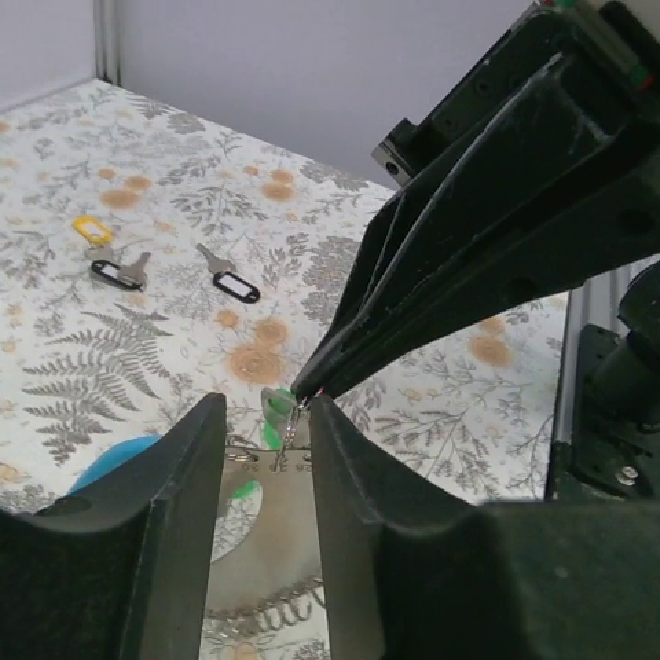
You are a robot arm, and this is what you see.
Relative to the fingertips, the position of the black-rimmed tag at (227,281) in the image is higher.
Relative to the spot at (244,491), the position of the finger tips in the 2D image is higher.
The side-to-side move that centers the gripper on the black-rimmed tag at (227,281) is 4 cm to the left.
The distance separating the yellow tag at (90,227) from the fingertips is 43 cm.
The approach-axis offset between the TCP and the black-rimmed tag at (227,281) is 27 cm.
